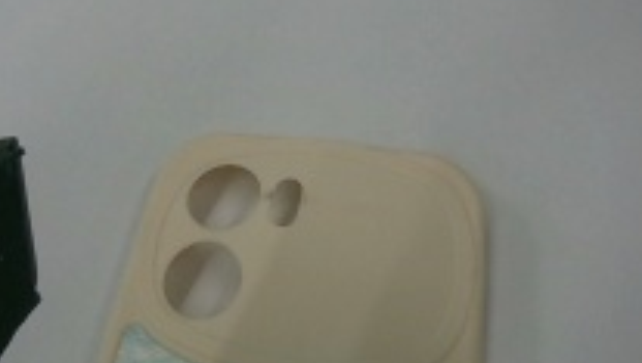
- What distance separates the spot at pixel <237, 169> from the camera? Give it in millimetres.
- 176mm
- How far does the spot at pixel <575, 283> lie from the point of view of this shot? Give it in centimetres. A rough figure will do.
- 16cm
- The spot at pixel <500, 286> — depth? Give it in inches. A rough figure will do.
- 7in
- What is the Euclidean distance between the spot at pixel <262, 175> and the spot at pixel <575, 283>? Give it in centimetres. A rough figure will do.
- 8cm
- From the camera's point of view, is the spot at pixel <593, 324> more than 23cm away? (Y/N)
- N
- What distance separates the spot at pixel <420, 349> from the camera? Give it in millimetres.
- 151mm
